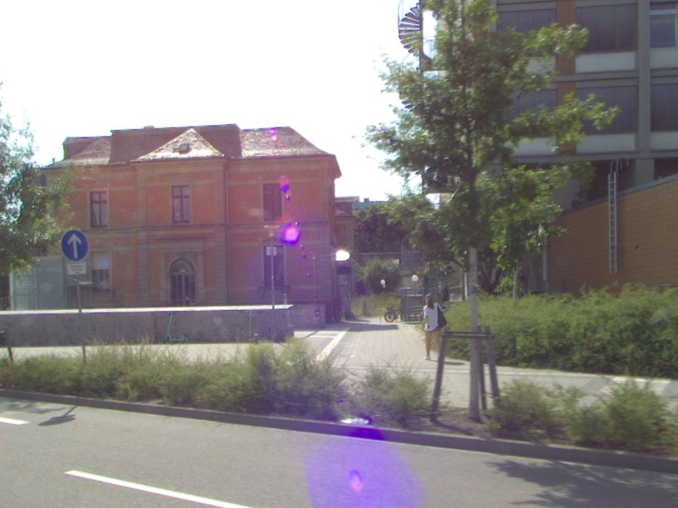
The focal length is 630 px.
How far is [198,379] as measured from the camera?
32.4 feet

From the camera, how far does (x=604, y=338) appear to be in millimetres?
12294

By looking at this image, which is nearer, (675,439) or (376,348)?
(675,439)

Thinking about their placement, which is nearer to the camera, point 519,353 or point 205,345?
point 519,353

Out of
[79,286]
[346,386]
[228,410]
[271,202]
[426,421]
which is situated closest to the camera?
[426,421]

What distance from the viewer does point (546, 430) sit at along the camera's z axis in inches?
289

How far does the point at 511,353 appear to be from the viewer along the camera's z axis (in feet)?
45.6

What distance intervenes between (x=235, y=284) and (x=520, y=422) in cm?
3677

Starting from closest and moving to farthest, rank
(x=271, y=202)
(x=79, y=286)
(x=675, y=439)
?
1. (x=675, y=439)
2. (x=79, y=286)
3. (x=271, y=202)

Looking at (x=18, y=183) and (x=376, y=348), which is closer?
(x=18, y=183)

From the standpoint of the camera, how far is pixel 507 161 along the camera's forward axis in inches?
309

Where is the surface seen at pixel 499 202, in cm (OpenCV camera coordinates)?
(195, -59, 786)

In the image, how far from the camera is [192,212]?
42671mm

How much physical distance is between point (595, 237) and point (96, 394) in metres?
21.8

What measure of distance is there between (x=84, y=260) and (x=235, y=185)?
31813 millimetres

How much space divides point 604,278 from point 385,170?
66.0ft

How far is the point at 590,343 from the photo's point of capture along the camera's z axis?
41.4 feet

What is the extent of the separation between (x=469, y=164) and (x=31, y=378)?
32.0ft

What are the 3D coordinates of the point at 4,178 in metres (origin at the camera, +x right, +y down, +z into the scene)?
(-7.55, -1.64, 14.09)

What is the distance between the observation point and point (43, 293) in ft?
113

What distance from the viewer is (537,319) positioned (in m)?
14.4

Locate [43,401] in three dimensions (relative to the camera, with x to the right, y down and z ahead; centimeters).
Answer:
(-538, 258, 1107)

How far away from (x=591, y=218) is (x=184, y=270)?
33.4 meters
